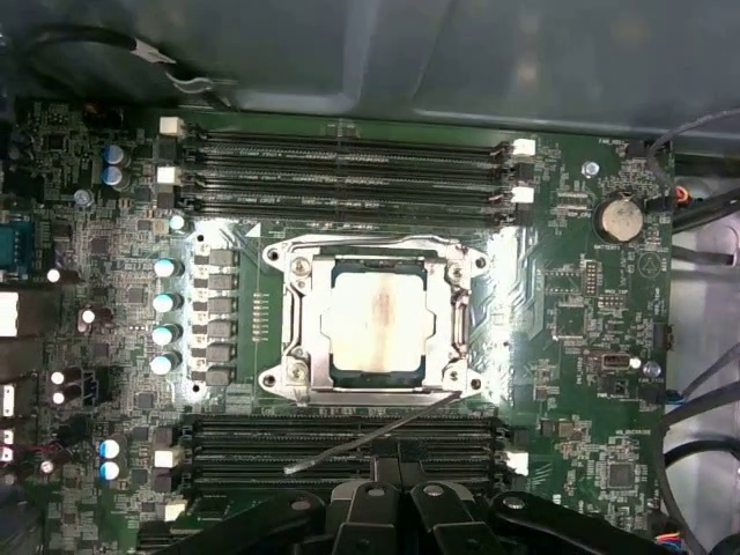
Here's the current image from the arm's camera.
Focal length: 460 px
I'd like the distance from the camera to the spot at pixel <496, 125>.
around 0.212 metres

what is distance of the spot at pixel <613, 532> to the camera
around 0.095 metres

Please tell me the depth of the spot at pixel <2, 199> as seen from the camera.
around 0.191 metres

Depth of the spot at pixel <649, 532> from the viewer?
around 0.223 metres

